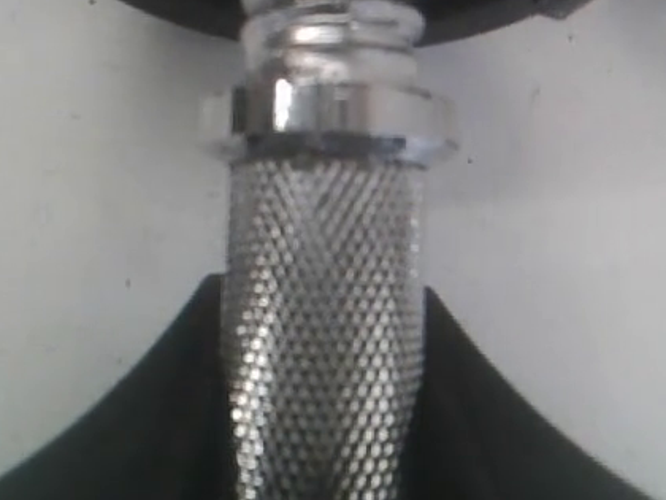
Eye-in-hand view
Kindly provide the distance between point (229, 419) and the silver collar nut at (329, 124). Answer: I'd say 3.3 cm.
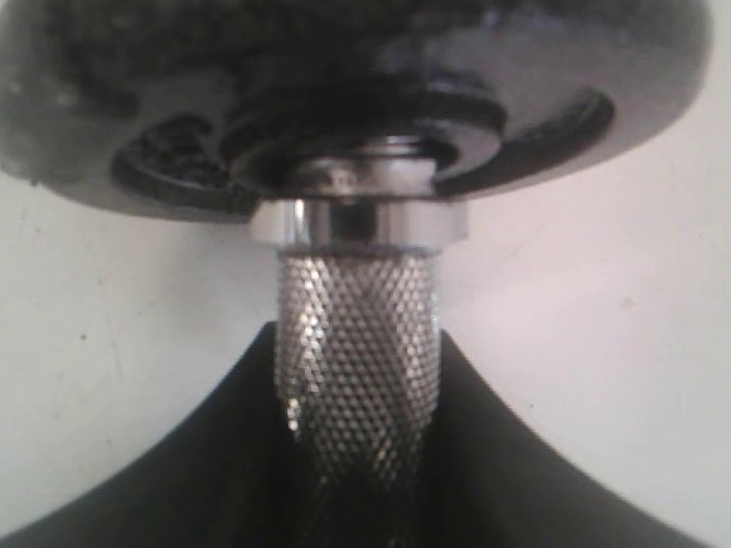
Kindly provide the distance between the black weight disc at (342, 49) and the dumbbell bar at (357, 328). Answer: I'd say 3.7 cm.
